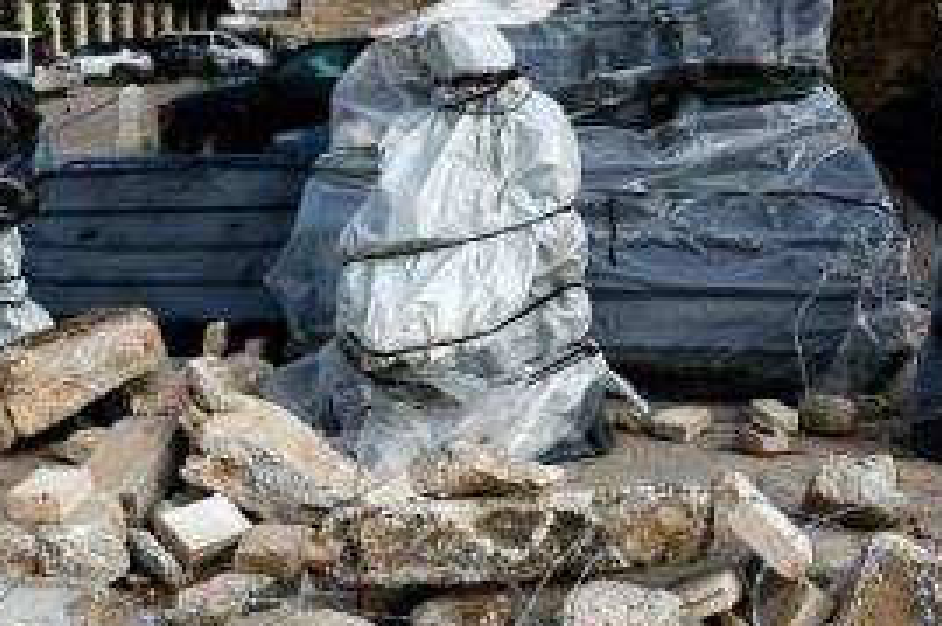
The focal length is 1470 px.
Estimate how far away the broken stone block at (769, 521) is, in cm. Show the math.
Edges: (717, 484), (809, 574)
Actual span ≈ 30.6 cm
Apparent span = √((809 − 717)² + (574 − 484)²) = 129 px
Distance from the camera = focal length × actual span ÷ apparent span = 1470 × 30.6 ÷ 129 = 348.7 cm
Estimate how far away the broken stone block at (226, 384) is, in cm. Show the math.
Edges: (184, 375), (269, 372)
Actual span ≈ 28.8 cm
Apparent span = √((269 − 184)² + (375 − 372)²) = 85 px
Distance from the camera = focal length × actual span ÷ apparent span = 1470 × 28.8 ÷ 85 = 498.1 cm
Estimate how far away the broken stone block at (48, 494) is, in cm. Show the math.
Edges: (3, 494), (93, 494)
Actual span ≈ 25.4 cm
Apparent span = 93 − 3 = 90 px
Distance from the camera = focal length × actual span ÷ apparent span = 1470 × 25.4 ÷ 90 = 414.9 cm
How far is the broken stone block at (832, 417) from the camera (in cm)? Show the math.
Edges: (797, 410), (861, 410)
Actual span ≈ 23.5 cm
Apparent span = 861 − 797 = 64 px
Distance from the camera = focal length × actual span ÷ apparent span = 1470 × 23.5 ÷ 64 = 539.8 cm
